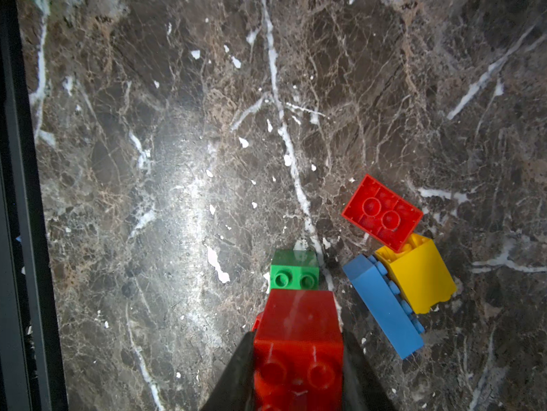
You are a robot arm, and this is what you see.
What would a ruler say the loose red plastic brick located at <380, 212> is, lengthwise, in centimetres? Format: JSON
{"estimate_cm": 4.7}
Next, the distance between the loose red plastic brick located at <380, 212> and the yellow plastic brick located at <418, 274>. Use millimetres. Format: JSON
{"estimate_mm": 45}
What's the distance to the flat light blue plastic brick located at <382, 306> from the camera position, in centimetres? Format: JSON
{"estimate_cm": 15.6}
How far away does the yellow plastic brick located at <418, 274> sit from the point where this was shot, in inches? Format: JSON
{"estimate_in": 6.0}
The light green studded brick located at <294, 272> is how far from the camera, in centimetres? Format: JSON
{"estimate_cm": 14.7}
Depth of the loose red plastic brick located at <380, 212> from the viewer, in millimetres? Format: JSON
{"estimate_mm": 161}
